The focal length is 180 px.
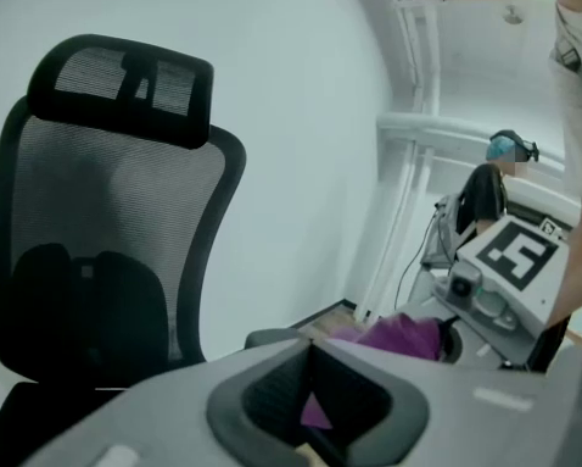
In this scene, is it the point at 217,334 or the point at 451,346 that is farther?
the point at 217,334

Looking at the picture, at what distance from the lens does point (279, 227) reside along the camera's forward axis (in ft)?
3.135

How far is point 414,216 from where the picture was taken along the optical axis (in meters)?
1.621

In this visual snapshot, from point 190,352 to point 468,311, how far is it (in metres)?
0.445

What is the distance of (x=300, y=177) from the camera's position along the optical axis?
0.968 meters

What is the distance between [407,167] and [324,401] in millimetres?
2090

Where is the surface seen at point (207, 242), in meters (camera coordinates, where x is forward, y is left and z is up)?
(0.337, 0.160, -0.015)

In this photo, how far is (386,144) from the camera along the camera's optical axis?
6.036ft

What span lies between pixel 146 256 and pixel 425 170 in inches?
84.51

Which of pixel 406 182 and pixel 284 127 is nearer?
pixel 284 127

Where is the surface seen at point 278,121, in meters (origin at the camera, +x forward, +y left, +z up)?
(0.748, 0.059, 0.491)

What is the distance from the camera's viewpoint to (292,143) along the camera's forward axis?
33.59 inches

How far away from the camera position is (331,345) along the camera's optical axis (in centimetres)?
9.2

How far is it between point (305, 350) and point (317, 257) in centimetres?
127.8

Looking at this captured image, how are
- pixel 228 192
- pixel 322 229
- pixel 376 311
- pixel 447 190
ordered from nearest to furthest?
pixel 228 192
pixel 322 229
pixel 447 190
pixel 376 311

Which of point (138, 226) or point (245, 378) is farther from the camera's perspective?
point (138, 226)

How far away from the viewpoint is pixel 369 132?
4.827 feet

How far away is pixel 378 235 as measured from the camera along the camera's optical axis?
195.1 cm

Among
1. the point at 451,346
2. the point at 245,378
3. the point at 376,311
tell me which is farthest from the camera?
the point at 376,311

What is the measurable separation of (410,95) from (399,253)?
1.764 m

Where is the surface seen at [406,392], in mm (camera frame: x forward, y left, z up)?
(43, -40, -55)

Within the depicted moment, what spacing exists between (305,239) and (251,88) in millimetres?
849

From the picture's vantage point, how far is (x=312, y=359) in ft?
0.308
